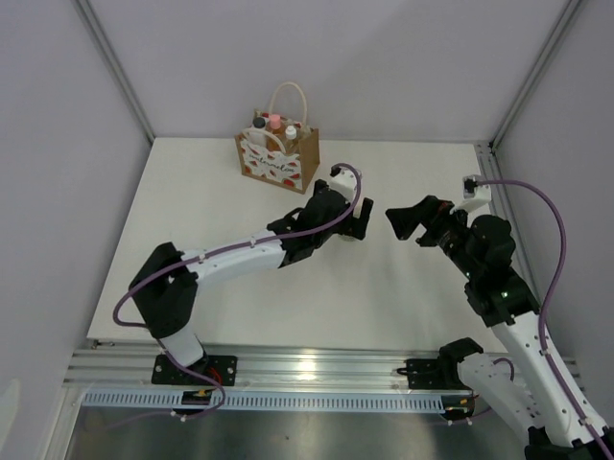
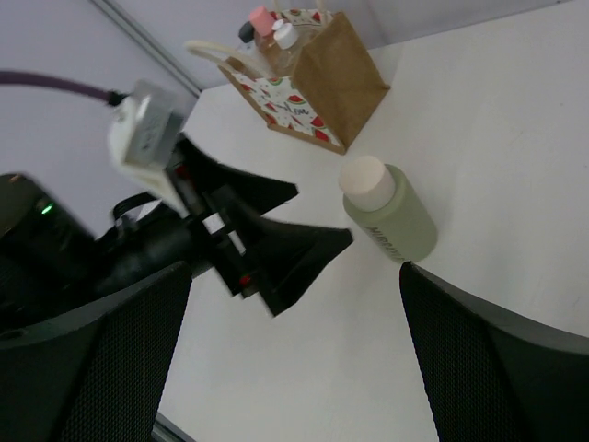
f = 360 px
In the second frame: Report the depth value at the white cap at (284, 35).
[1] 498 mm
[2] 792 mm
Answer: [1] 498 mm
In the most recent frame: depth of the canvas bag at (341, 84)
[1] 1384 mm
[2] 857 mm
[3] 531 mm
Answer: [3] 531 mm
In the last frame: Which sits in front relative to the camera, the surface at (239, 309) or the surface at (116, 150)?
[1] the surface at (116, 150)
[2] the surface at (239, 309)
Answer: [1] the surface at (116, 150)
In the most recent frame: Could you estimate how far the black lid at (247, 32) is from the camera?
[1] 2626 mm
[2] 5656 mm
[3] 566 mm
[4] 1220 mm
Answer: [3] 566 mm
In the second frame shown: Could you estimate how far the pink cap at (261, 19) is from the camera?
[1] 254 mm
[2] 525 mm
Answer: [2] 525 mm
